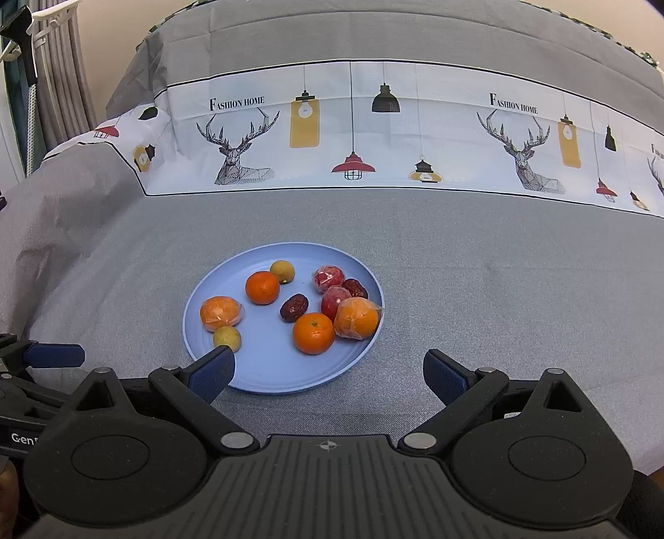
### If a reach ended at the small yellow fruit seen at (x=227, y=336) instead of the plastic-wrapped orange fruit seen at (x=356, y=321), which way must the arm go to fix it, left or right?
right

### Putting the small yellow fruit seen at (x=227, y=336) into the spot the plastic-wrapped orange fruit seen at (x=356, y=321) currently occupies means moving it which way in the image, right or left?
right

